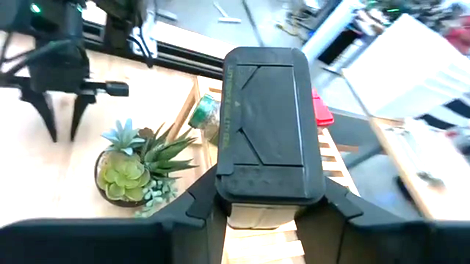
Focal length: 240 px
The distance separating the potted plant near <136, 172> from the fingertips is 25.6cm.
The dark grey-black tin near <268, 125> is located 4.0cm from the end effector's fingertips.
